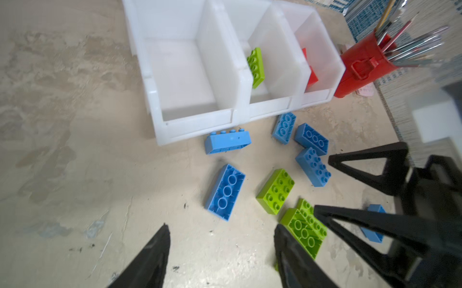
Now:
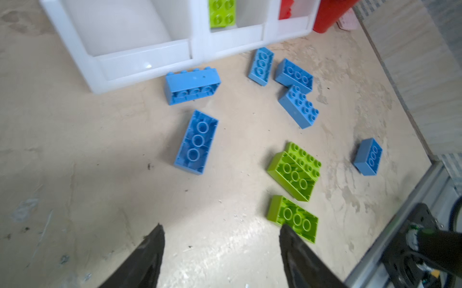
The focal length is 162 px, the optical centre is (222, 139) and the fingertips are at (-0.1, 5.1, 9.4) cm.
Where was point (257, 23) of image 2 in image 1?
[286, 95]
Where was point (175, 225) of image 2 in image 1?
[198, 260]
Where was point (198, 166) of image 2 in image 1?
[224, 212]
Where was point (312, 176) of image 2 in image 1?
[319, 235]
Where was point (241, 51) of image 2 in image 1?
[270, 116]
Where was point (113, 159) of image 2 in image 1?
[159, 196]
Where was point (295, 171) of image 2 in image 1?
[305, 228]
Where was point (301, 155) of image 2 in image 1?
[311, 213]
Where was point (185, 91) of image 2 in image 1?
[222, 147]
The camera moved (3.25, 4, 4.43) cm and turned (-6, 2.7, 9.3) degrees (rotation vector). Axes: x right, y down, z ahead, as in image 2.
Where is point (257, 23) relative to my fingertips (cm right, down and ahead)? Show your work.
Match in image 1: (286, 95)
Lens distortion: small, but non-square pixels can throw off triangulation
Depth by eye ≈ 24.4 cm
Right of the camera ≈ 5.3 cm
Down from the camera ≈ -16.3 cm
Offset = (right, down, depth) − fingertips = (5.3, -16.3, 24.4) − (-0.1, 5.1, 9.4) = (5.4, -21.4, 15.0) cm
Is that point where the fingertips would close? no
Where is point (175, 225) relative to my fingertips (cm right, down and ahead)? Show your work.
Match in image 1: (198, 260)
Lens distortion: small
With the camera's turn undone = (198, 260) rotated by (6, -2.7, -9.3) degrees = (209, 239)
Disparity in x = 209 − 175 = 34 px
Pixels from centre = 209 − 222 = -13 px
Depth = (focal length × move right − pixels from centre × move ahead) / disparity = (162 × 3.25 − (-13) × 4.43) / 34 = (526.5 − (-57.59)) / 34 = 584.09 / 34 = 17.2 cm
Right of the camera ≈ -4.9 cm
Down from the camera ≈ 8.6 cm
Offset = (right, down, depth) − fingertips = (-4.9, 8.6, 17.2) − (-0.1, 5.1, 9.4) = (-4.8, 3.5, 7.8) cm
Is that point where the fingertips would close? no
